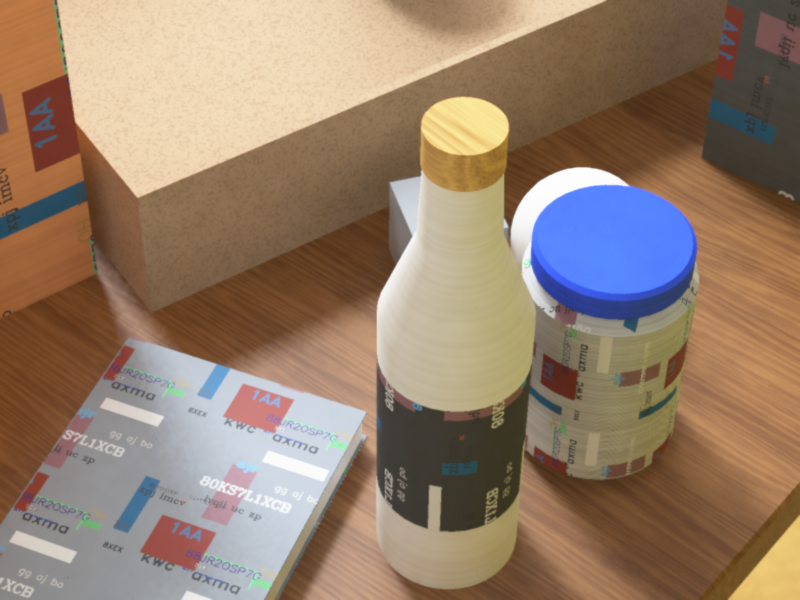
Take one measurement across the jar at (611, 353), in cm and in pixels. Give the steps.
Actual span ≈ 13.0 cm
Opposite edges: (608, 184), (614, 477)
Span in pixels = √((614 - 608)² + (477 - 184)²) = 293 px
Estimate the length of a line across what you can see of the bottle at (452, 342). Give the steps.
Actual span ≈ 5.8 cm
Opposite edges: (377, 342), (533, 342)
Span in pixels = 533 - 377 = 156 px
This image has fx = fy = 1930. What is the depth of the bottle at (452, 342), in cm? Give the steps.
Depth = focal length × actual span / span in pixels = 1930 × 5.8 / 156 = 71.8 cm
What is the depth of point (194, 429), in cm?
84.2
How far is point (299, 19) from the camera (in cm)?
106.3
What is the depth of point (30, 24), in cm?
81.0
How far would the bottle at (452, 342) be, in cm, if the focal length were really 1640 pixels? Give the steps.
Depth = focal length × actual span / span in pixels = 1640 × 5.8 / 156 = 61.0 cm
